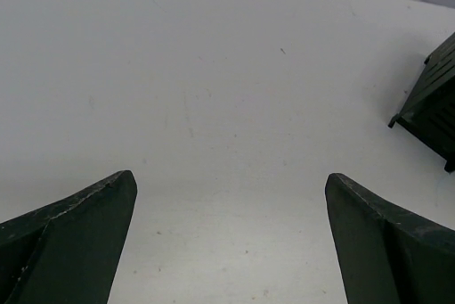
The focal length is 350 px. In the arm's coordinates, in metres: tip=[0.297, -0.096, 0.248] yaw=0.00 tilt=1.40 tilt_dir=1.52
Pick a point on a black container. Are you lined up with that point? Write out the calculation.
Black container: at (453, 110)
Going straight down, the gripper lands at: (170, 266)
Error right in the image ≈ 0.321 m
Error up in the image ≈ 0.185 m
Image right, in the arm's axes = (cos(yaw), sin(yaw)) = (cos(0.00), sin(0.00)) = (1.000, 0.000)
Image up, in the arm's axes = (-sin(yaw), cos(yaw)) = (0.000, 1.000)
Move = error right × image right + error up × image up = 0.321 × (1.000, 0.000) + 0.185 × (0.000, 1.000) = (0.321, 0.185) m
Target = tip + move = (0.297, -0.096) + (0.321, 0.185) = (0.618, 0.089) m
Distance to move = √(0.321² + 0.185²) = 0.370 m
Lined up (within 0.02 m)? 0.370 ≥ 0.02, so no
